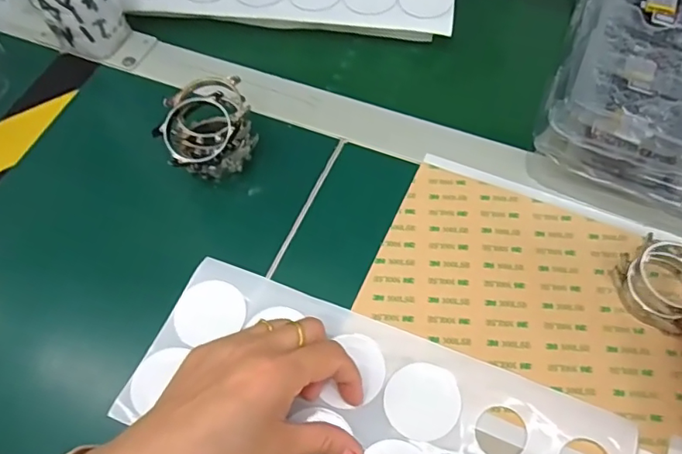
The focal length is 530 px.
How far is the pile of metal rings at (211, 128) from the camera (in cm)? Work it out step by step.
Edge pixels: (153, 135), (258, 135)
True span ≈ 7.3 cm
Span in the image = 258 − 153 = 105 px
Depth = focal length × true span / span in the image = 530 × 7.3 / 105 = 36.8 cm
